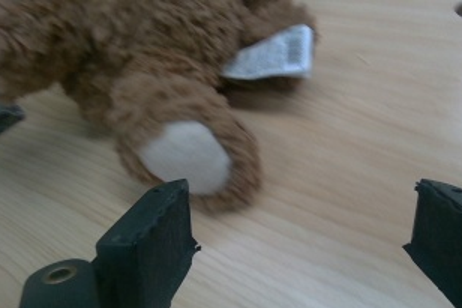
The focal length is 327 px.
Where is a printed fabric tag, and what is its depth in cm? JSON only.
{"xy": [272, 53], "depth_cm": 23.8}
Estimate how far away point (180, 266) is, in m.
0.087
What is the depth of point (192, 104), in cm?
17.8
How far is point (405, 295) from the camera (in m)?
0.154
